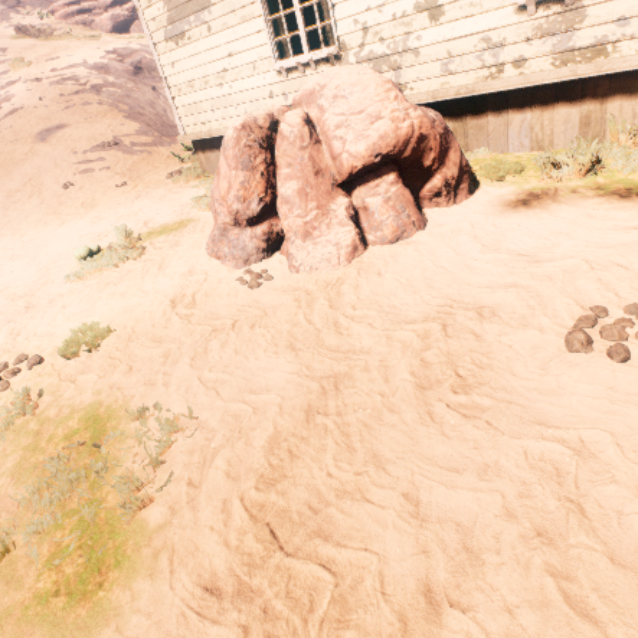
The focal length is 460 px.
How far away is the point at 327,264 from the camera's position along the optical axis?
5112 mm

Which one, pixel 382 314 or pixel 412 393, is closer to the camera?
pixel 412 393

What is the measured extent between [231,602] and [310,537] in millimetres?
494

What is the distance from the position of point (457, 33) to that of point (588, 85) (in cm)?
178

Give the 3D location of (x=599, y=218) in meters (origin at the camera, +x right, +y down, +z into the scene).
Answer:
(2.68, -0.98, 4.73)

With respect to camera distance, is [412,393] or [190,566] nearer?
[190,566]

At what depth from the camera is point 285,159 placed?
5444mm

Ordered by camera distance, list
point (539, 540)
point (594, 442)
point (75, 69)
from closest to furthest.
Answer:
point (539, 540)
point (594, 442)
point (75, 69)

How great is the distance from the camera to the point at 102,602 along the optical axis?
7.58 feet

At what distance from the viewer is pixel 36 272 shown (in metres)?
7.59

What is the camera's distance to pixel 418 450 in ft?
9.14

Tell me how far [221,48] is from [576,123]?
248 inches

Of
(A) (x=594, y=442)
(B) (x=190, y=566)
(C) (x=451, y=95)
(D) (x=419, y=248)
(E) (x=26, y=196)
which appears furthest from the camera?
(E) (x=26, y=196)

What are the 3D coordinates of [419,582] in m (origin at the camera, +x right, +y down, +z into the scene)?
(0.44, 1.19, 2.15)

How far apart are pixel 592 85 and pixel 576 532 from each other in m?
5.86

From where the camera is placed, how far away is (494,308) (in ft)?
12.6

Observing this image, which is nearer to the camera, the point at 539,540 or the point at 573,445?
the point at 539,540

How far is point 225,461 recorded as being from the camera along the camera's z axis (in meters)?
2.96

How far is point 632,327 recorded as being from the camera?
328cm

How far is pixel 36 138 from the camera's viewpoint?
15775 millimetres

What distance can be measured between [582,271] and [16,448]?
484 centimetres

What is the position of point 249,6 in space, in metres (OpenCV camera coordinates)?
(-1.22, -5.42, 7.83)

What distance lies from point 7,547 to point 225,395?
1695 millimetres
